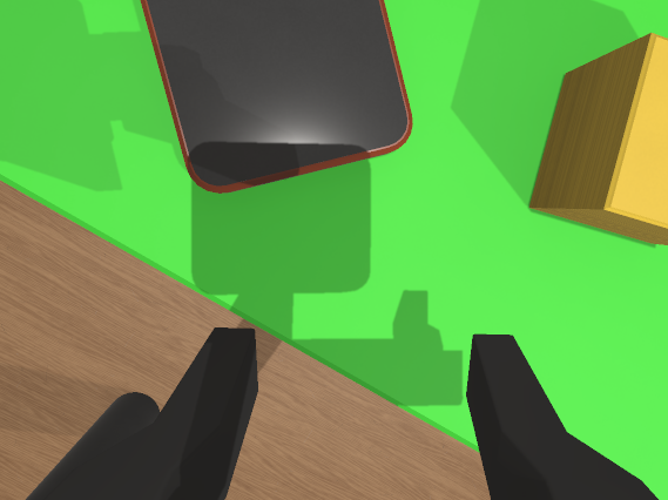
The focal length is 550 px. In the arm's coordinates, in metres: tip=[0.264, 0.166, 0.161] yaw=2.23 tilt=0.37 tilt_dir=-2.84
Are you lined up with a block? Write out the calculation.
Block: pixel (654, 147)
Spot straight below the gripper: (337, 302)
Error right in the picture ≈ 0.075 m
Error up in the picture ≈ 0.047 m
Picture right, in the arm's axes = (cos(yaw), sin(yaw)) = (cos(2.23), sin(2.23)) = (-0.612, 0.790)
Picture up, in the arm's axes = (-sin(yaw), cos(yaw)) = (-0.790, -0.612)
Move = error right · picture right + error up · picture up = 0.075 · (-0.612, 0.790) + 0.047 · (-0.790, -0.612) = (-0.083, 0.030) m
Goal = tip + move = (0.264, 0.166) + (-0.083, 0.030) = (0.181, 0.196) m
Length of the move = √((-0.083)² + 0.030²) = 0.088 m
Lined up (within 0.02 m)? 0.088 ≥ 0.02, so no
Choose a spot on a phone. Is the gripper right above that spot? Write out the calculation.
Phone: pixel (271, 54)
Spot straight below the gripper: (337, 302)
Error right in the picture ≈ -0.021 m
Error up in the picture ≈ 0.074 m
Picture right, in the arm's axes = (cos(yaw), sin(yaw)) = (cos(2.23), sin(2.23)) = (-0.612, 0.790)
Picture up, in the arm's axes = (-sin(yaw), cos(yaw)) = (-0.790, -0.612)
Move = error right · picture right + error up · picture up = -0.021 · (-0.612, 0.790) + 0.074 · (-0.790, -0.612) = (-0.046, -0.062) m
Goal = tip + move = (0.264, 0.166) + (-0.046, -0.062) = (0.218, 0.104) m
Length of the move = √((-0.046)² + (-0.062)²) = 0.077 m
Lined up (within 0.02 m)? 0.077 ≥ 0.02, so no
